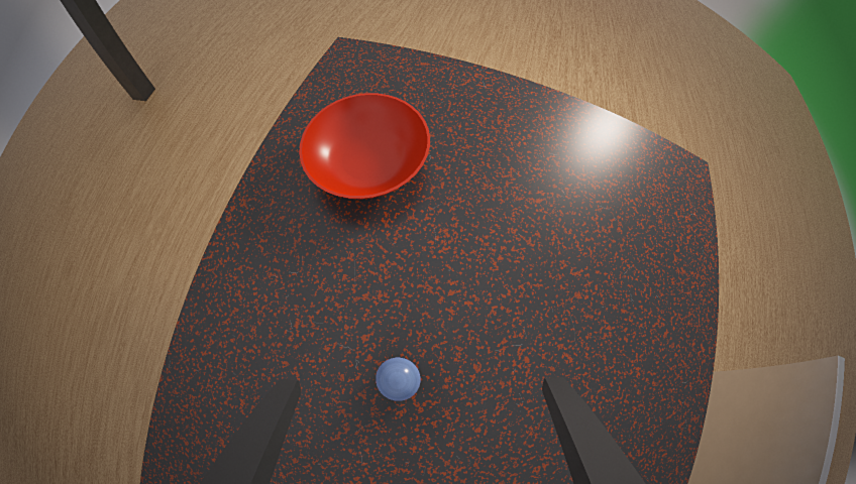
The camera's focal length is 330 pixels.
Under 60 cm from my fingertips to the bowl at [364, 145]?
yep

Give the lateral move that would center the gripper on the ball at [398, 379].
2.3 cm to the left

vertical offset, wrist-cam image, gripper line to the spot at pixel [225, 440]
21.1 cm down

Camera view: the spot at pixel [225, 440] left or right of the gripper?
left

The ball at [398, 379] — how far ahead of the fingertips along the approach axis?
13.0 cm

